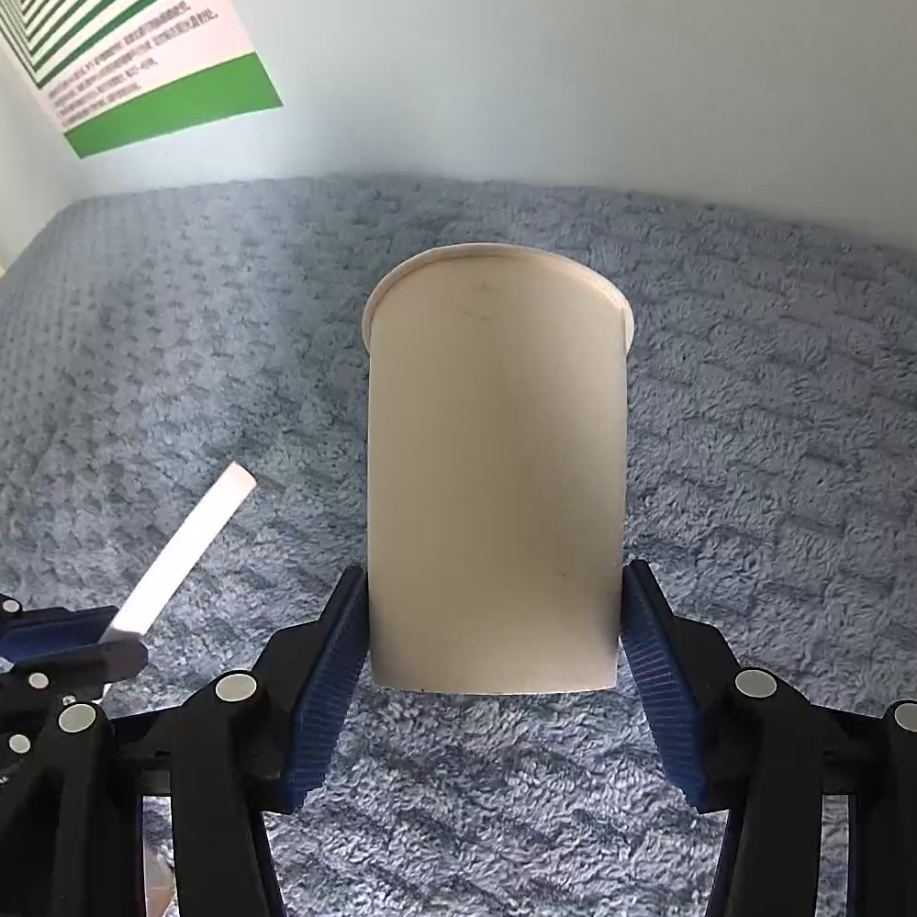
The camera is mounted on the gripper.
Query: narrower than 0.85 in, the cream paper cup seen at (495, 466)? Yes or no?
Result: No.
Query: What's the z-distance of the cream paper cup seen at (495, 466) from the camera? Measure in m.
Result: It's 0.104 m away.
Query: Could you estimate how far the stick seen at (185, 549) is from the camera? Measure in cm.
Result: Around 17.6 cm.
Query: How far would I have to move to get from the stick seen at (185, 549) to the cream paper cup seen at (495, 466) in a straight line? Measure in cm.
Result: roughly 13.5 cm
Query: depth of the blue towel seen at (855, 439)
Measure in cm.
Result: I'd say 18.1 cm.
